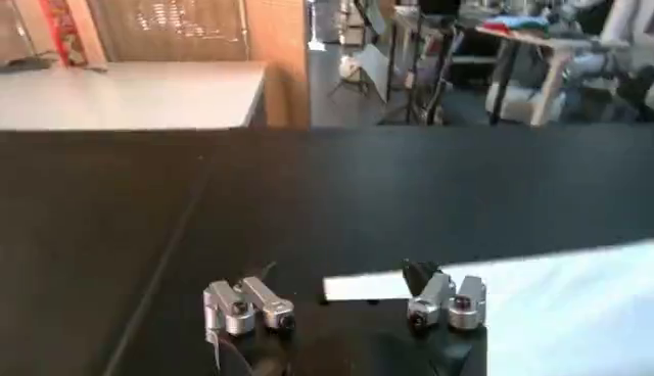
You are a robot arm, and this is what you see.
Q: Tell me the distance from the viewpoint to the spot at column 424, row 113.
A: Roughly 256.1 centimetres
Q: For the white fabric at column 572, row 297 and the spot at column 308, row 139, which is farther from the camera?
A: The spot at column 308, row 139
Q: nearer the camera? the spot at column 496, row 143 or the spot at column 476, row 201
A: The spot at column 476, row 201
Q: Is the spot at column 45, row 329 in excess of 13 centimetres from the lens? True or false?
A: True
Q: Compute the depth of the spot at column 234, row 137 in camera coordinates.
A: Roughly 58.7 centimetres
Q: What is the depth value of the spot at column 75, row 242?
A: Roughly 36.0 centimetres
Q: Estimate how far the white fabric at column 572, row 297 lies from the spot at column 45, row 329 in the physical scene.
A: Roughly 44.2 centimetres
